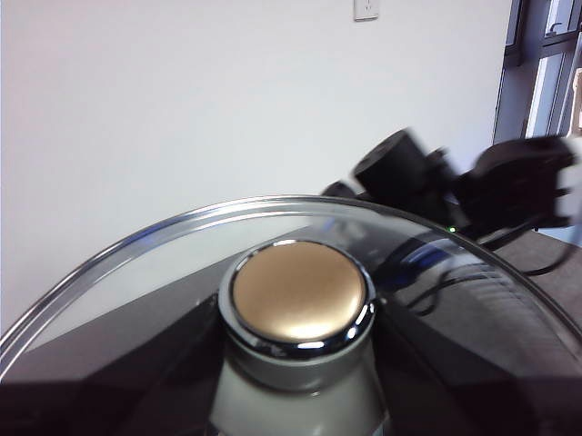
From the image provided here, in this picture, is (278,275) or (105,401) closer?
(105,401)

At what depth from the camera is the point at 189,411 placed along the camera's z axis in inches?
3.73

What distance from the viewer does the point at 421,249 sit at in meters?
0.184

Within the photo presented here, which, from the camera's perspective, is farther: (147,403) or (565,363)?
(565,363)

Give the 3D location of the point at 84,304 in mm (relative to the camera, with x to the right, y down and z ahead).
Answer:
(-85, 35, 166)

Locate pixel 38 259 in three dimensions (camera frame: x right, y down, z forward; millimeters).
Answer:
(-454, 72, 726)

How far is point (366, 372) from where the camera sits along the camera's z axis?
11.1 centimetres

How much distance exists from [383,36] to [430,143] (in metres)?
0.446

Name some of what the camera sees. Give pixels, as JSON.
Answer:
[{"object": "glass lid", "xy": [183, 273]}]

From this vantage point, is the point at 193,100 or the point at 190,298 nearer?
the point at 190,298

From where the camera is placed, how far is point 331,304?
0.327 feet

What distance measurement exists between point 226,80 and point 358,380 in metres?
0.820

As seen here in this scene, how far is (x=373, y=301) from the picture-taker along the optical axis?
0.105 meters

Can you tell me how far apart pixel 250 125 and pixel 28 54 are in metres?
0.422

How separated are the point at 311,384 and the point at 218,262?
0.317 ft

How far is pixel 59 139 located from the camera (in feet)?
2.252

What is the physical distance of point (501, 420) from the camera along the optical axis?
0.060m

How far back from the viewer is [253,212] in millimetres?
202
